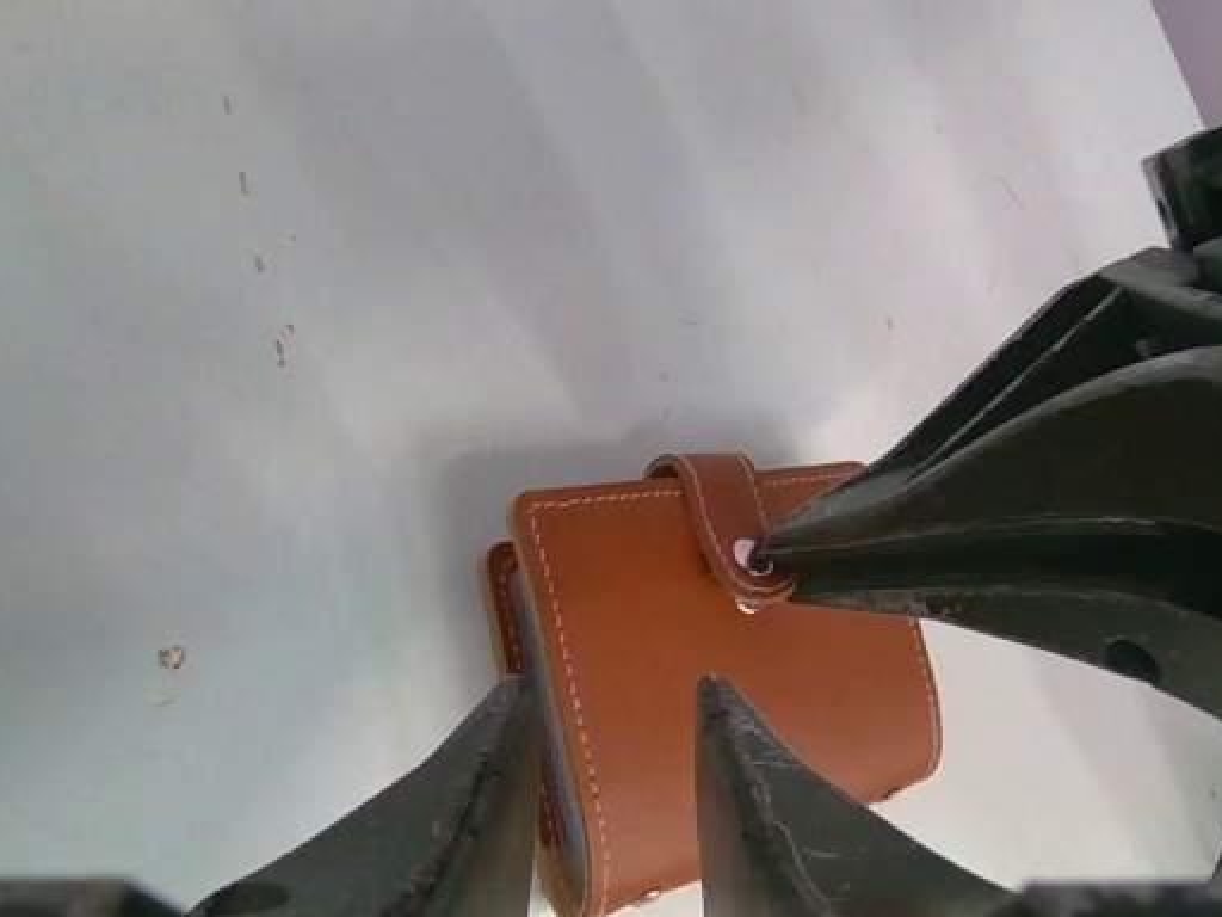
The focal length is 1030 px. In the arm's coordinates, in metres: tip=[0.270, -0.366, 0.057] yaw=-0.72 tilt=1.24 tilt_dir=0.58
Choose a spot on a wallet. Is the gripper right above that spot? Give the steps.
Wallet: at (638, 607)
Spot straight below the gripper: (455, 732)
Offset right in the picture: about 0.026 m
Offset up in the picture: about 0.022 m
Picture right, in the arm's axes = (cos(yaw), sin(yaw)) = (cos(-0.72), sin(-0.72)) = (0.752, -0.659)
Picture up, in the arm's axes = (-sin(yaw), cos(yaw)) = (0.659, 0.752)
Move = offset right * picture right + offset up * picture up = 0.026 * (0.752, -0.659) + 0.022 * (0.659, 0.752) = (0.034, -0.001) m
Goal = tip + move = (0.270, -0.366) + (0.034, -0.001) = (0.304, -0.367) m
Distance to move = sqrt(0.034^2 + (-0.001)^2) = 0.034 m
Lined up (within 0.02 m)? 0.034 >= 0.02, so no
